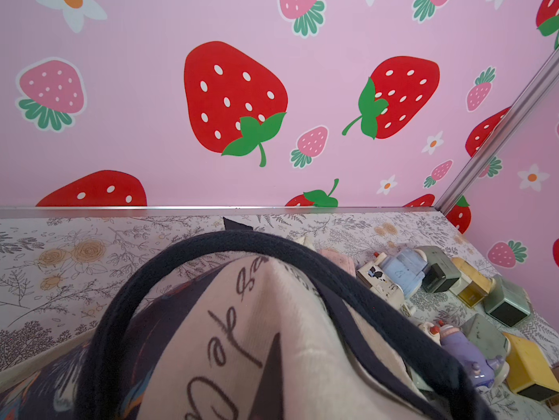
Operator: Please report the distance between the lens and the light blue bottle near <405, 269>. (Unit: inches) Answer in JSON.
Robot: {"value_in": 18.4}
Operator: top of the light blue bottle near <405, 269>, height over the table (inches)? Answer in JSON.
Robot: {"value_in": 2.4}
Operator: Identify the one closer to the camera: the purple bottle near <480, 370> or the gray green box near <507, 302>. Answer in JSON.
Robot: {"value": "purple bottle"}
